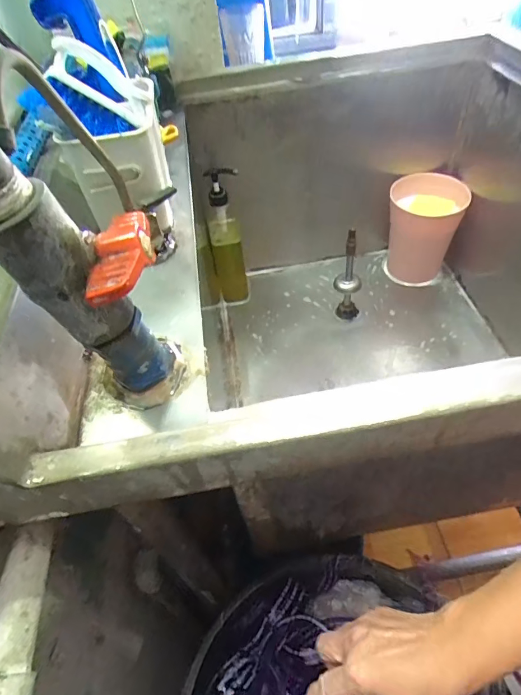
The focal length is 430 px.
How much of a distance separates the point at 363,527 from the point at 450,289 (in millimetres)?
597

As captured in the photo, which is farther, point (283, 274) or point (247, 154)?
point (283, 274)

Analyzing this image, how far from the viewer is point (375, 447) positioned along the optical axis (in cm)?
28.9

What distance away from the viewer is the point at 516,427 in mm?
298

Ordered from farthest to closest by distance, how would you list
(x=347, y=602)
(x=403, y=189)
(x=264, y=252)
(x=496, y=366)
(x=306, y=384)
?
(x=264, y=252)
(x=403, y=189)
(x=306, y=384)
(x=347, y=602)
(x=496, y=366)

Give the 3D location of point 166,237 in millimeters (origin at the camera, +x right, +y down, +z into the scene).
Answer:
(-100, -116, 453)

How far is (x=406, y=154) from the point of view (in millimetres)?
967

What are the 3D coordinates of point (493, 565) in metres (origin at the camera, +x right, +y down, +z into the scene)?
(0.438, 0.409, 0.807)

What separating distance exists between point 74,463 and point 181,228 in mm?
299

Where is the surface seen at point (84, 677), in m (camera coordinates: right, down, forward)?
(-0.187, 0.353, 0.458)

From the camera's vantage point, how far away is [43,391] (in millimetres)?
306

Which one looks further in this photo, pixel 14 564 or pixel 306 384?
pixel 306 384

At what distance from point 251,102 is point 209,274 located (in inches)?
13.23

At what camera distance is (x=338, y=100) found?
809mm

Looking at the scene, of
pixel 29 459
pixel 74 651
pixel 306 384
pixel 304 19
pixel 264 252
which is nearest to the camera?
pixel 29 459

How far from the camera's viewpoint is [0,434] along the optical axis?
259mm

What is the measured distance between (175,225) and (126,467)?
307 millimetres

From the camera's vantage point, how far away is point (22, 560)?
0.32 meters

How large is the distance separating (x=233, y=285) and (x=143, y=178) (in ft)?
1.74

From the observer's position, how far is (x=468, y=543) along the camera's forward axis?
3.500 feet

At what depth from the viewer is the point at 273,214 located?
112.9 centimetres

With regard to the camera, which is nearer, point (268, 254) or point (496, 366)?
point (496, 366)

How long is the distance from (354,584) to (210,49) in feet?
2.86
